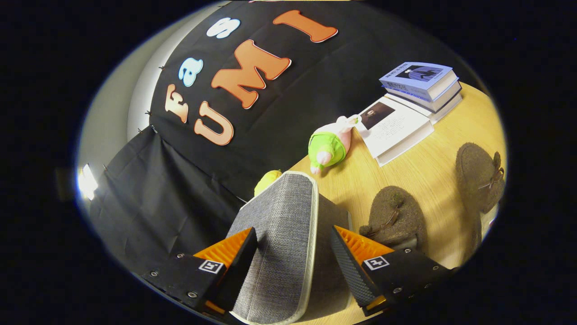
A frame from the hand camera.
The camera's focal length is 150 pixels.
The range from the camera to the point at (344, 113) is 610 millimeters.
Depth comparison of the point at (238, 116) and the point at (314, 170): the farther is the point at (238, 116).
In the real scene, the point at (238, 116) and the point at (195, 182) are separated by 669 millimeters, point to point.
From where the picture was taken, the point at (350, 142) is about 468 millimeters away.
